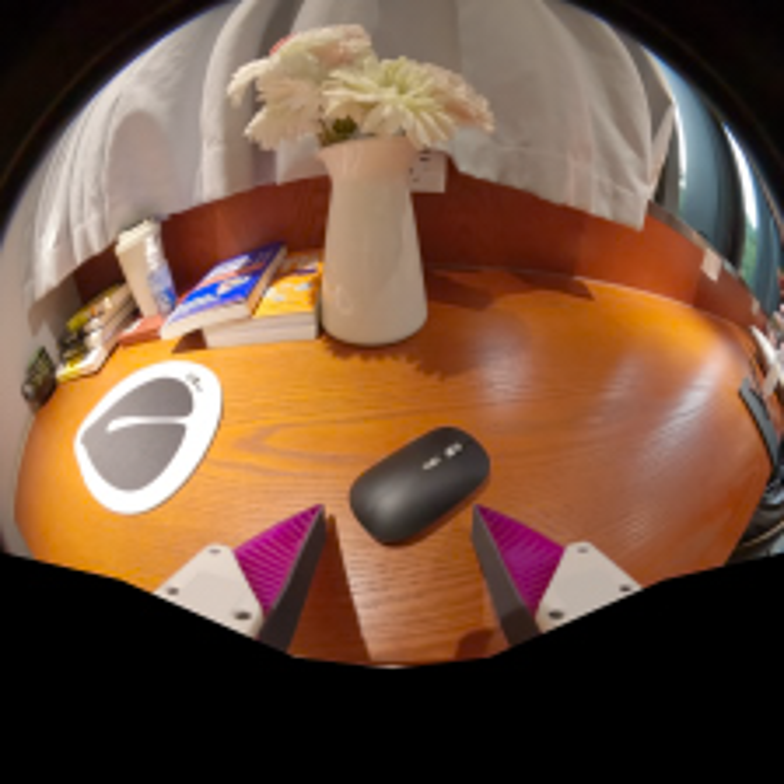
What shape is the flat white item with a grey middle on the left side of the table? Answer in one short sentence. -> It is a rounded, roughly oval shape.
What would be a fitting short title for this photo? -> Gripper Approaching a Tabletop Mouse
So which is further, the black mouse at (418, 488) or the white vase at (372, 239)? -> white vase
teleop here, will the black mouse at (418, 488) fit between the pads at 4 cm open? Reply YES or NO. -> NO.
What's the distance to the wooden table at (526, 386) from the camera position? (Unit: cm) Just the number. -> 29.5
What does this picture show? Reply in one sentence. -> A gripper with purple-lined fingers reaches toward a dark computer mouse on a wooden table, with a vase of flowers, some books and a white-and-grey pad also on the table.
